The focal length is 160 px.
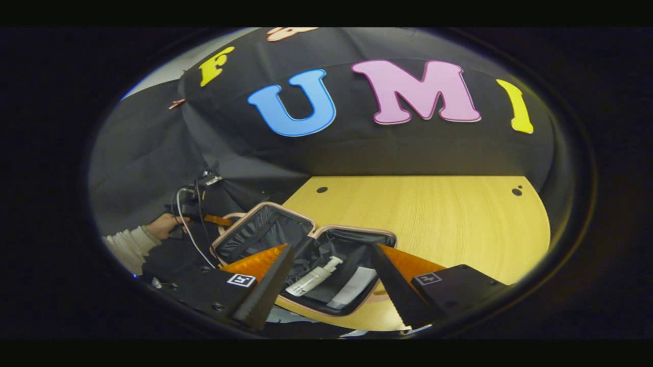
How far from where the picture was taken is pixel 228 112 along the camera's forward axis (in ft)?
1.440

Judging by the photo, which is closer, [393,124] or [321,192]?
[393,124]

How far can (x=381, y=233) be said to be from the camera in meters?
0.366

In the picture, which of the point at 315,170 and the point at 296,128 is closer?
the point at 296,128

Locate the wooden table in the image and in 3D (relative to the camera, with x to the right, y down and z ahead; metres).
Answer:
(433, 214), at (0.358, 0.070, 0.416)

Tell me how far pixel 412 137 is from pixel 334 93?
1.055 ft

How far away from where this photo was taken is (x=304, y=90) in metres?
0.387

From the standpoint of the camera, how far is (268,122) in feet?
1.697

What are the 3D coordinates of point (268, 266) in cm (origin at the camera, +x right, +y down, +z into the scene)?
(-4.4, 6.1, 10.0)

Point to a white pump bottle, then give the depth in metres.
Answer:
[309,279], 0.306 metres

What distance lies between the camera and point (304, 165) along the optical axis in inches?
28.20

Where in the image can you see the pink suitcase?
(306, 239)

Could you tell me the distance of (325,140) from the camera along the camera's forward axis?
1.876 ft

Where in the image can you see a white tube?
(352, 288)

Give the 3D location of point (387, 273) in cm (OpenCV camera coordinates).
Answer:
(4.7, 6.8, 9.7)

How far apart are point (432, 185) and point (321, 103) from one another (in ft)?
1.787

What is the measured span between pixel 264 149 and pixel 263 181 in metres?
0.183

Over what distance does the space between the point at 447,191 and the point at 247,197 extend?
0.931m

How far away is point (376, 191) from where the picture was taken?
2.018 ft

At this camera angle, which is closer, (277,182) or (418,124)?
(418,124)

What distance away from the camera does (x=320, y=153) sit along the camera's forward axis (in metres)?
0.634
